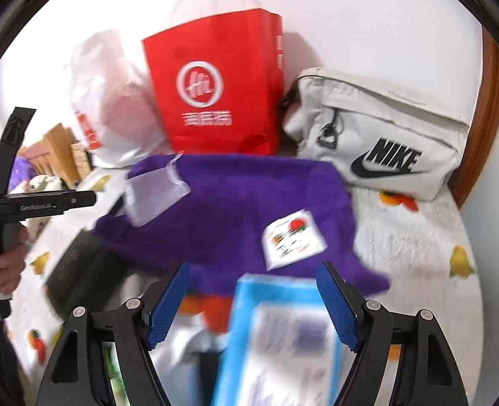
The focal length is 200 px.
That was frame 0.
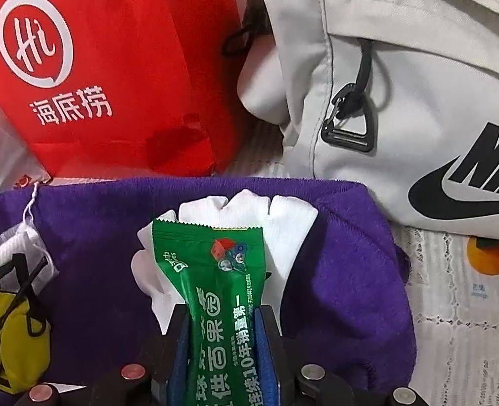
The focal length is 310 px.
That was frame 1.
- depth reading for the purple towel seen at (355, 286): 5.5 inches
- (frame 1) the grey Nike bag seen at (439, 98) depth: 5.2 inches
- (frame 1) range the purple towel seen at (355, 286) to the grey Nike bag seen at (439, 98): 4.3 inches
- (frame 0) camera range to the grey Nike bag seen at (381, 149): 9.8 inches
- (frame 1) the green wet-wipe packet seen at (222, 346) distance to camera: 4.1 inches
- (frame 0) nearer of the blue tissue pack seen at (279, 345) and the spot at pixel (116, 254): The blue tissue pack seen at (279, 345)
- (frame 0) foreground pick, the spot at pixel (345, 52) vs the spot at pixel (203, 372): The spot at pixel (203, 372)
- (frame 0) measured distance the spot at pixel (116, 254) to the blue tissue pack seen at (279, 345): 8.4 inches
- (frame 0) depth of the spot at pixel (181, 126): 14.4 inches
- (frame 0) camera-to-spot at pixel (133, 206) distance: 11.6 inches
